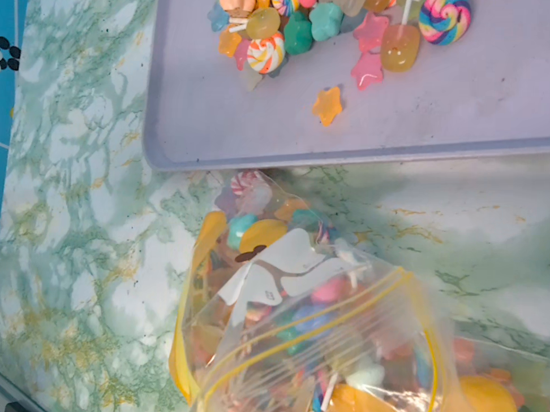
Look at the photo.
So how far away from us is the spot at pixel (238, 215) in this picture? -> 23.0 centimetres
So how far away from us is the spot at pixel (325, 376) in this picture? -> 17.0 centimetres
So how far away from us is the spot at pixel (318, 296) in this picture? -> 17.0 centimetres
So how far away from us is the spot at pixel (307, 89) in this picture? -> 26.0 centimetres
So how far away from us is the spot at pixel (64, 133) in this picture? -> 47.7 centimetres
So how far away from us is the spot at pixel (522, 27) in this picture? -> 18.6 centimetres
